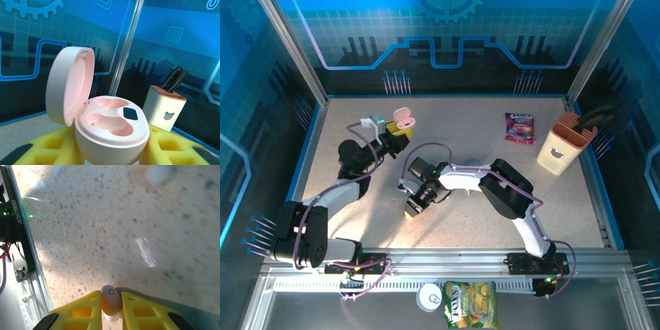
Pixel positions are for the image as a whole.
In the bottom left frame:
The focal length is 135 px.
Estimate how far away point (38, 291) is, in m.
0.196
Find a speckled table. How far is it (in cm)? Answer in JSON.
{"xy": [144, 234], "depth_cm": 8.2}
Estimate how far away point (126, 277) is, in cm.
9.4
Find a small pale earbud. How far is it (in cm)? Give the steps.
Location: (110, 301)
Edge pixels: (109, 285), (113, 321)
Size in pixels = sqrt((113 - 109)**2 + (321 - 285)**2) = 36 px
Real size ~ 2.6 cm
Distance from the camera = focal length * real size / size in pixels = 135 * 2.6 / 36 = 9.8 cm
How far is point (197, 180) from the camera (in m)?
0.062
